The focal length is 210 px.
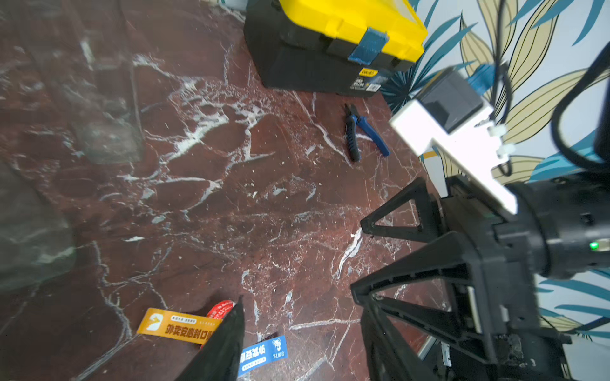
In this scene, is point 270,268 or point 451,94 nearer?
point 451,94

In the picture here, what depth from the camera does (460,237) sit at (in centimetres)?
12.0

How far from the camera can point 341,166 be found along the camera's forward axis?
43.0 cm

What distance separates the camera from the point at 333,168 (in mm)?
418

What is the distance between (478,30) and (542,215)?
55.7cm

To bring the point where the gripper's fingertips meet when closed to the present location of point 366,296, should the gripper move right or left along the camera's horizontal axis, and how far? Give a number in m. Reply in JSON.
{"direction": "right", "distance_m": 0.043}

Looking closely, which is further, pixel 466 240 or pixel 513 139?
pixel 513 139

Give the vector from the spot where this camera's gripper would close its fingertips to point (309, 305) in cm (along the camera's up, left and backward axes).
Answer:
(-9.6, -0.7, -19.3)

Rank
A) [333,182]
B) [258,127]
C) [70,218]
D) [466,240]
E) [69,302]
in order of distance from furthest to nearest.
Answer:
[333,182] > [258,127] > [70,218] > [69,302] > [466,240]

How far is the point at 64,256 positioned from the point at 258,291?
0.188m

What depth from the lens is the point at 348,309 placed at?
1.029 ft

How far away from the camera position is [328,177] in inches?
15.79

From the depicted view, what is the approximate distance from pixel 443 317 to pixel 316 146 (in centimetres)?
32.8

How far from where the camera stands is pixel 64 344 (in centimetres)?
17.6

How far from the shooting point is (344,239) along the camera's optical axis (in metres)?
0.361

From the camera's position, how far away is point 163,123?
0.947 feet

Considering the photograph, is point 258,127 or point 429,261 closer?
point 429,261

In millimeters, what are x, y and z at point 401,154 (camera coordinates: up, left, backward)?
(87, -256, -564)

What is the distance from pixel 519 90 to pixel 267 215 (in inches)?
22.80

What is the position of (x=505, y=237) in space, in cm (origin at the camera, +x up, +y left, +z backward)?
(-2.4, -10.9, -11.6)

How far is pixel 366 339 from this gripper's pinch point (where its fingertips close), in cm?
2.8

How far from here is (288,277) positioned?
29.0cm

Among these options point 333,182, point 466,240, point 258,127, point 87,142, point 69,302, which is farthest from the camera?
point 333,182

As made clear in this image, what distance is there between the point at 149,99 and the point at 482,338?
0.403m

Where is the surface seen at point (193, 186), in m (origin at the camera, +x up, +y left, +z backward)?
(0.004, 0.143, -0.275)

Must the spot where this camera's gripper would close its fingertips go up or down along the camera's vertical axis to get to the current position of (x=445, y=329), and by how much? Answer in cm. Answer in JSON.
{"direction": "down", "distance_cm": 2.9}

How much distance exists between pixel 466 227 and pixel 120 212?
0.310 m
